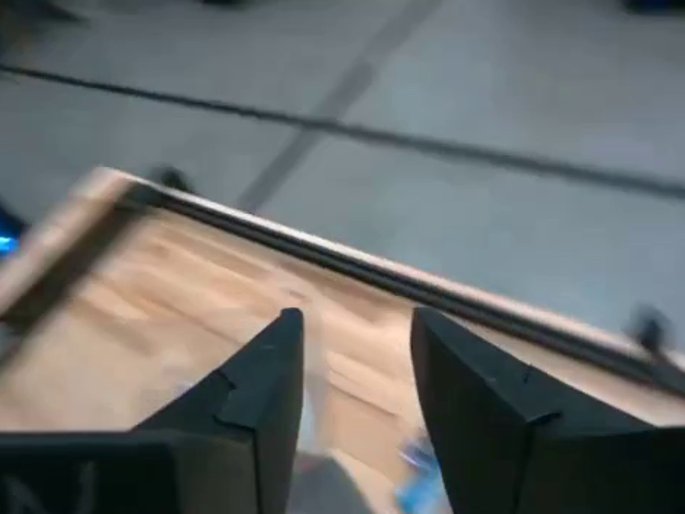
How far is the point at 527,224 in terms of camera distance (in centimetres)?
163.5

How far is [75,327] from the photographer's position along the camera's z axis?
65.7cm

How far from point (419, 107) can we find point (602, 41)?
85.1 centimetres

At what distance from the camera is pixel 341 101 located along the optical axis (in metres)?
2.35

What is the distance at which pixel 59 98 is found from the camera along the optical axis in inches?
125.84

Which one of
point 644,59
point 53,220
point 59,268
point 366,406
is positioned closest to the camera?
point 366,406

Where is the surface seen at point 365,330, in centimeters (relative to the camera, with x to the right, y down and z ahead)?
(2.6, 8.4, 55.3)

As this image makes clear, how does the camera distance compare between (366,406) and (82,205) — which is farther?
(82,205)

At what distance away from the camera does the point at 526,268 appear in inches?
60.26

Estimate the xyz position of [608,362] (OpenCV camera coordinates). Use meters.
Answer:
(0.251, 0.100, 0.460)

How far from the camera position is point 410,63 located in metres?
2.42

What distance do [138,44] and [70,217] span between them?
318.9cm

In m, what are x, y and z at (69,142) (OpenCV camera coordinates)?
(-1.640, -0.686, 2.782)

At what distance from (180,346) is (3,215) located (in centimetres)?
172.2

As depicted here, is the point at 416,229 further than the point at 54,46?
No

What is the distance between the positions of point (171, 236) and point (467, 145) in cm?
149.4

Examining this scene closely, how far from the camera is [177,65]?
3060 mm

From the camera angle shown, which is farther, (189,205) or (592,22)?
(592,22)

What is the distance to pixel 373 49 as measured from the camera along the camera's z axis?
2582mm

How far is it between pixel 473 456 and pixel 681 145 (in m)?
2.02

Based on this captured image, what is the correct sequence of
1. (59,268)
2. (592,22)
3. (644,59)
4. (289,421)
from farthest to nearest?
(592,22) > (644,59) > (59,268) > (289,421)

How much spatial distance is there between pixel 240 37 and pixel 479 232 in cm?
226.4

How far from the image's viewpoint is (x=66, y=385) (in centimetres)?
59.7
